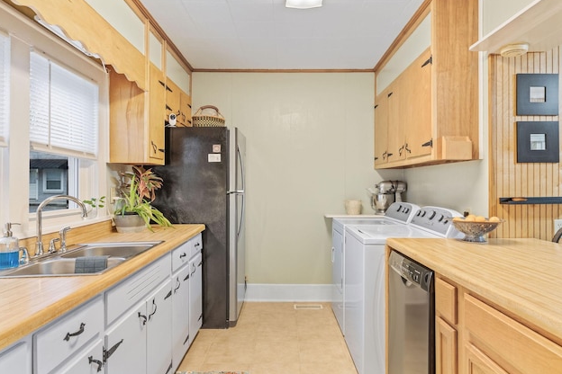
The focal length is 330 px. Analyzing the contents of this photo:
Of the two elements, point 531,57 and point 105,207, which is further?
point 105,207

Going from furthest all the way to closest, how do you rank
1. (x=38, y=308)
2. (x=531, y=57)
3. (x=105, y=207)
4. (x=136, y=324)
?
(x=105, y=207), (x=531, y=57), (x=136, y=324), (x=38, y=308)

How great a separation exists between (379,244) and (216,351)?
4.99 feet

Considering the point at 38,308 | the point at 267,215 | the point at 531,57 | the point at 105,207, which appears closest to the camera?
the point at 38,308

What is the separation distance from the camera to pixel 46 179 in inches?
77.9

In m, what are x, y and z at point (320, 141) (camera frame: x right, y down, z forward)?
(0.44, -0.51, 3.65)

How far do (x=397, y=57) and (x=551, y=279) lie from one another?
2.29 meters

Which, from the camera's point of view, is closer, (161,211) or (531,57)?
(531,57)

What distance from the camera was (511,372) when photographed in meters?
0.98

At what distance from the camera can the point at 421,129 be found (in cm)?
234

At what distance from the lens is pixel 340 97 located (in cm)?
364

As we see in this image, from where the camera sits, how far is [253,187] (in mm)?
3652

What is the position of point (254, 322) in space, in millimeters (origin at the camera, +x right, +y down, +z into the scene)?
(-248, 1269, 3052)

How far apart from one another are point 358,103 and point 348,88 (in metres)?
0.21

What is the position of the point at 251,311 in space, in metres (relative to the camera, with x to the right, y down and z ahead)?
(-0.30, 1.27, 3.32)

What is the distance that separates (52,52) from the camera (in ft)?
6.29

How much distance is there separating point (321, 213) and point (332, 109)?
1182mm

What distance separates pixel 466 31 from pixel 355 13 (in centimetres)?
78

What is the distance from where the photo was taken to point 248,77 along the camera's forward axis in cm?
364

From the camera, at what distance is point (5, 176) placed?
63.5 inches

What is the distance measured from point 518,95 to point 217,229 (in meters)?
2.38

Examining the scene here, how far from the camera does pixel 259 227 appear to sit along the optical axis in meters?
3.65

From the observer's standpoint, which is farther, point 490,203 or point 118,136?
point 118,136
